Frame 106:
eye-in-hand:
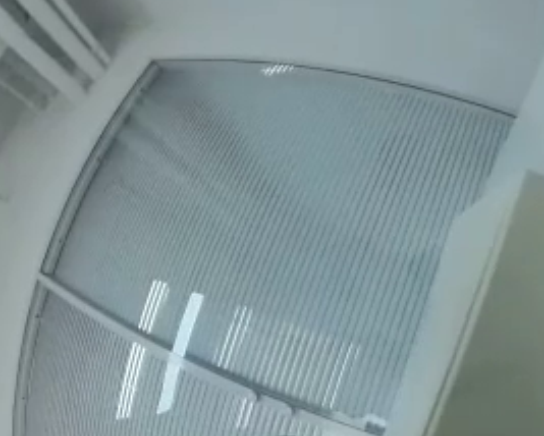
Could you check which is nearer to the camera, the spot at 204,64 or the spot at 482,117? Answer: spot at 482,117
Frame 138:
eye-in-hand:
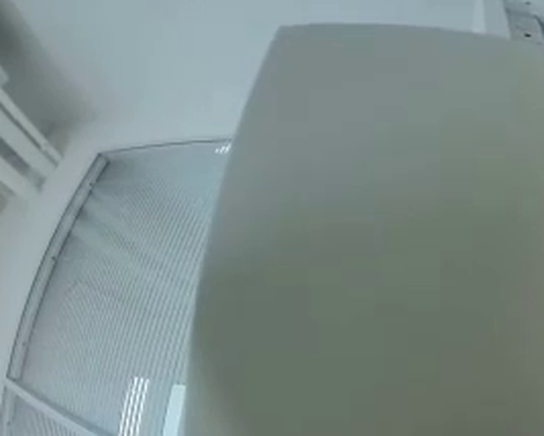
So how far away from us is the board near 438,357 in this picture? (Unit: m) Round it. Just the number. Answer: 0.04
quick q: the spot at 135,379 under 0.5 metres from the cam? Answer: nope
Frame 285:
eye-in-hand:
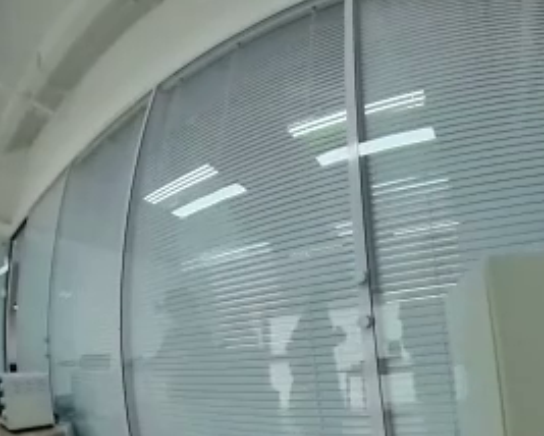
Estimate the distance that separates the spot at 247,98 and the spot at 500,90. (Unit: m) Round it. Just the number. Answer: 0.92
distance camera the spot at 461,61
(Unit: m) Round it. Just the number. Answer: 0.77
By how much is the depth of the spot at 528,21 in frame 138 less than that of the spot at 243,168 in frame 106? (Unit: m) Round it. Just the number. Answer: 0.89
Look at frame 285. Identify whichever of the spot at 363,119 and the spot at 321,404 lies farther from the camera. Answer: spot at 363,119
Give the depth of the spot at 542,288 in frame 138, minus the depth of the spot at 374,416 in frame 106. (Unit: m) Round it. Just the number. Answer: -0.63
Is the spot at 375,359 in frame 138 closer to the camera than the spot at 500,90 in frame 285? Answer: yep
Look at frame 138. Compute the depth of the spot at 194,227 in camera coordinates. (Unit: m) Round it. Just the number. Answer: 1.12
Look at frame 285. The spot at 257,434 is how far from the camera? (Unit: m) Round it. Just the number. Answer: 0.81
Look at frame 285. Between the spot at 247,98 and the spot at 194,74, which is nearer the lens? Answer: spot at 247,98
